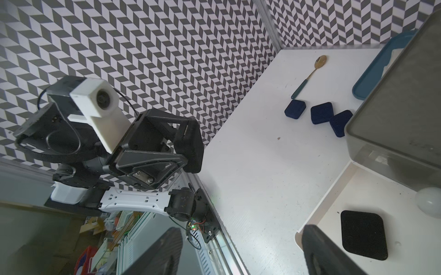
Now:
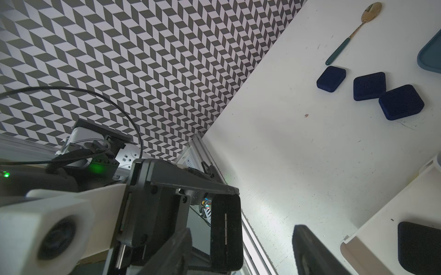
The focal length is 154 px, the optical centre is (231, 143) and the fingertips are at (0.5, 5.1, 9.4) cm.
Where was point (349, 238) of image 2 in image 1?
[301, 228]
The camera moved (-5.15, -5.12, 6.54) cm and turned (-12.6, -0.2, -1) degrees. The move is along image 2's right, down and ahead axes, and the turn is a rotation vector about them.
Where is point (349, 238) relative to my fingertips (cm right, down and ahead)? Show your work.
Match in image 1: (301, 228)
Lens distortion: small
Without the rotation = (301, 228) rotated by (12.6, 0.2, 1) degrees = (294, 189)
Shift in x = 294 - 349 = -55 px
Pixels from centre = 294 - 231 = 63 px
Depth = (focal length × move right - pixels from centre × move ahead) / shift = (154 × (-5.15) - 63 × 6.54) / (-55) = (-793.1 - 412.02) / (-55) = -1205.12 / (-55) = 21.9 cm
Right of the camera ≈ 16.7 cm
Down from the camera ≈ 12.6 cm
From the fingertips = (right, down, depth) - fingertips = (16.7, 12.6, 21.9) - (0.5, 5.1, 9.4) = (16.2, 7.5, 12.5) cm
Between the fingers? no
